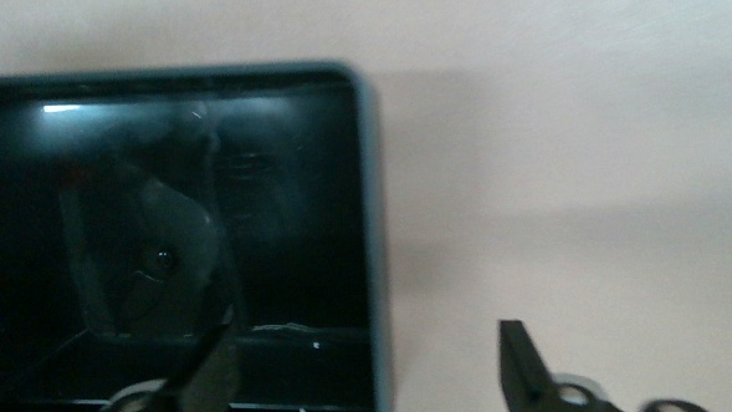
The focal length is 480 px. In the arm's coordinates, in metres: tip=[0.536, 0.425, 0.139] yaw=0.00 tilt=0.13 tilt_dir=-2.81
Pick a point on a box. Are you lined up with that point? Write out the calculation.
Box: at (172, 197)
Spot straight below the gripper: (409, 218)
Offset right in the picture ≈ -0.142 m
Offset up in the picture ≈ 0.018 m
Picture right, in the arm's axes = (cos(yaw), sin(yaw)) = (cos(0.00), sin(0.00)) = (1.000, 0.000)
Picture up, in the arm's axes = (-sin(yaw), cos(yaw)) = (0.000, 1.000)
Move = offset right × picture right + offset up × picture up = -0.142 × (1.000, 0.000) + 0.018 × (0.000, 1.000) = (-0.142, 0.018) m
Goal = tip + move = (0.536, 0.425) + (-0.142, 0.018) = (0.394, 0.443) m
Length of the move = √((-0.142)² + 0.018²) = 0.143 m
Lined up (within 0.02 m)? 0.143 ≥ 0.02, so no
